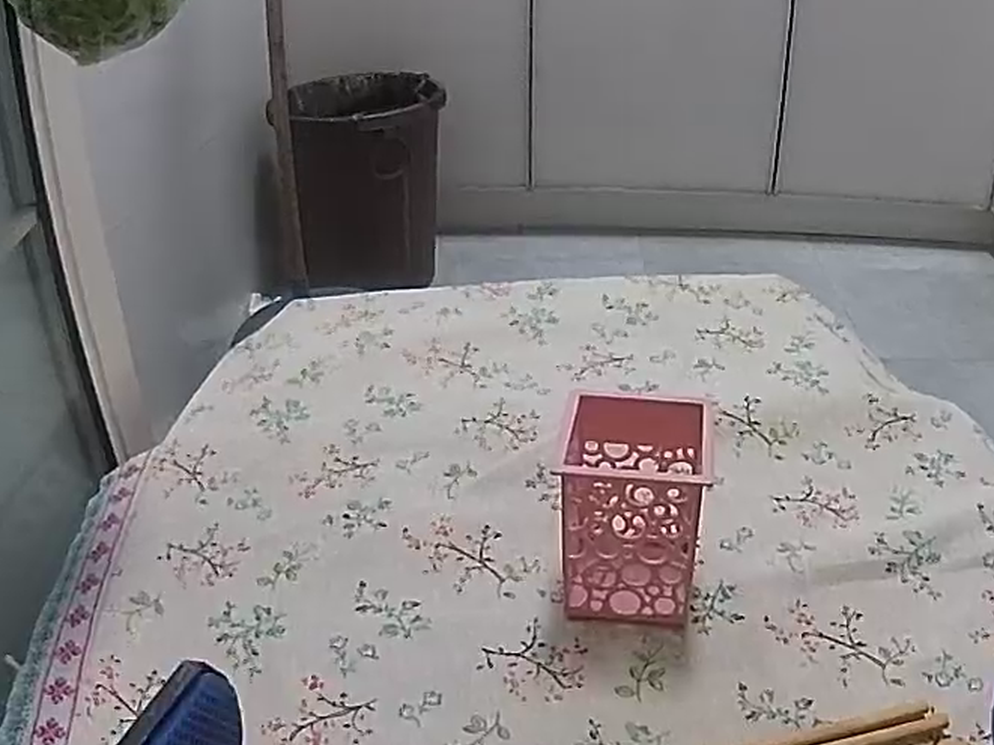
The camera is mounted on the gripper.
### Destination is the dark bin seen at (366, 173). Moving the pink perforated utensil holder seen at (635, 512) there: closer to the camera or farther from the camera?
farther

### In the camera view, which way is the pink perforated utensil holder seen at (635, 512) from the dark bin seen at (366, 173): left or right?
right

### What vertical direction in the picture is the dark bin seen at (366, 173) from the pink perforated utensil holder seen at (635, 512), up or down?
up

